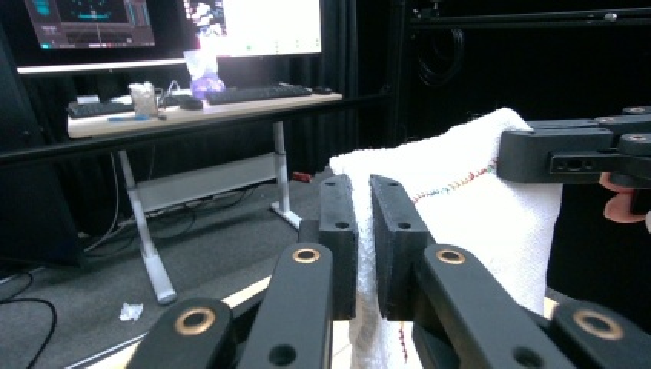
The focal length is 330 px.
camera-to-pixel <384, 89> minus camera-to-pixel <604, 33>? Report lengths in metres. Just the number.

0.52

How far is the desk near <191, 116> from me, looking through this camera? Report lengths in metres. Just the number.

1.13

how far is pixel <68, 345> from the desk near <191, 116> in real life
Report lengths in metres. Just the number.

0.91

